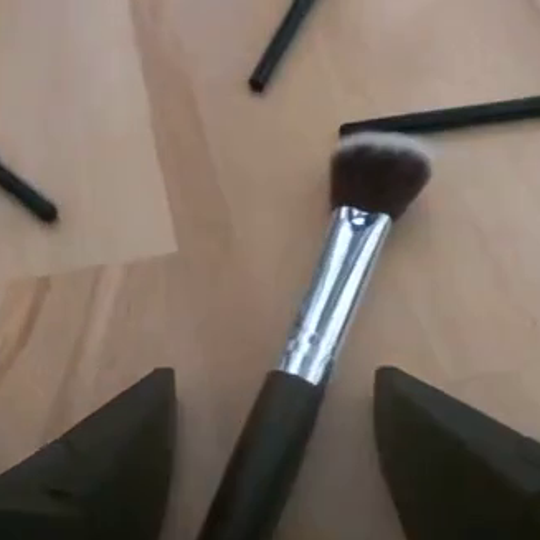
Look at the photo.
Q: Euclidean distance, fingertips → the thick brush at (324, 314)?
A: Something like 0.7 inches.
